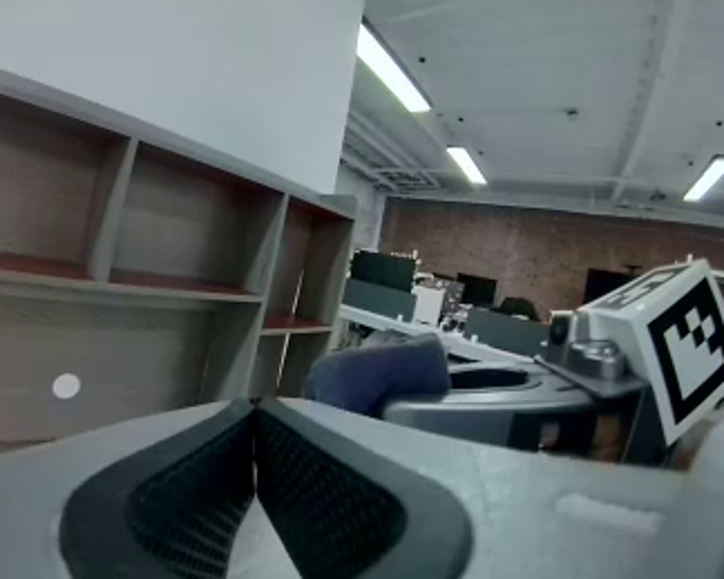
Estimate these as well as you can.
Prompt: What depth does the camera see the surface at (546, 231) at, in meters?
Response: 5.133 meters.

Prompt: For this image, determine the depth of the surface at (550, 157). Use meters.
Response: The surface at (550, 157) sits about 4.058 meters away.

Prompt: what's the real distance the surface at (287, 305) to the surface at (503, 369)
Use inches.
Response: roughly 28.0 inches

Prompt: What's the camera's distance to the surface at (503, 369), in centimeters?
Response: Depth: 24.3 centimeters.

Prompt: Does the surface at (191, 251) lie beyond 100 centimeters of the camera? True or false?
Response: False.

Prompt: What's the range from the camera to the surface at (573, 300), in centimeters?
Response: About 495.6 centimeters from the camera.

